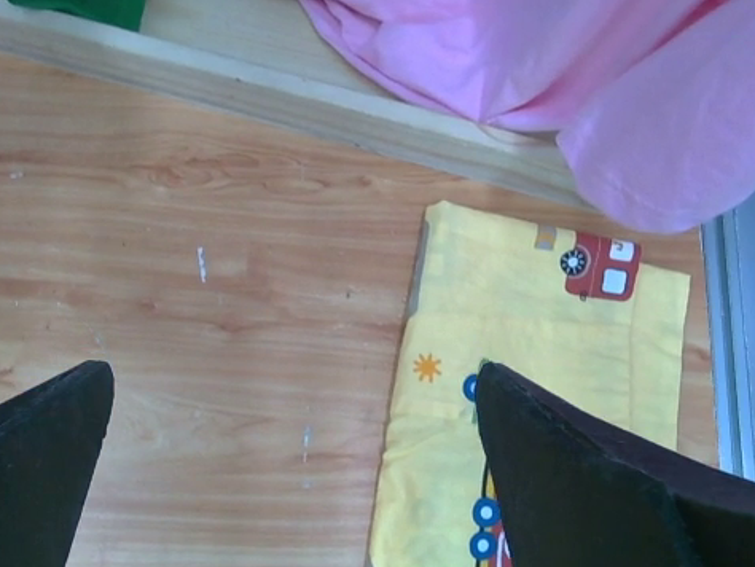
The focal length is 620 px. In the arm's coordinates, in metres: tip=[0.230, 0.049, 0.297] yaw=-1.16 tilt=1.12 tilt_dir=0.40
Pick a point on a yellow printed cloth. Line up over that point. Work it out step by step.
Yellow printed cloth: pixel (566, 306)
Where the gripper would land: (293, 433)
Offset right in the image ≈ 0.195 m
Offset up in the image ≈ 0.090 m
Image right, in the arm's axes = (cos(yaw), sin(yaw)) = (cos(-1.16), sin(-1.16)) = (0.399, -0.917)
Image up, in the arm's axes = (-sin(yaw), cos(yaw)) = (0.917, 0.399)
Move = offset right × image right + offset up × image up = 0.195 × (0.399, -0.917) + 0.090 × (0.917, 0.399) = (0.160, -0.143) m
Target = tip + move = (0.230, 0.049) + (0.160, -0.143) = (0.390, -0.094) m
Distance to move = √(0.160² + (-0.143)²) = 0.215 m
Lined up to begin with (within 0.02 m)? 0.215 ≥ 0.02, so no
